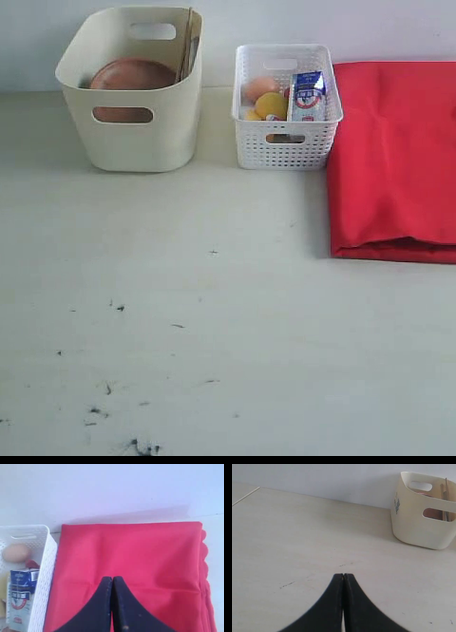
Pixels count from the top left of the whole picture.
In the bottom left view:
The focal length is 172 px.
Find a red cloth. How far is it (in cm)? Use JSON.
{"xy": [140, 552], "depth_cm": 32.4}
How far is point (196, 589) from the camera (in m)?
0.29
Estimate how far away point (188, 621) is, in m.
0.28
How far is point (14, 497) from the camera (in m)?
0.29
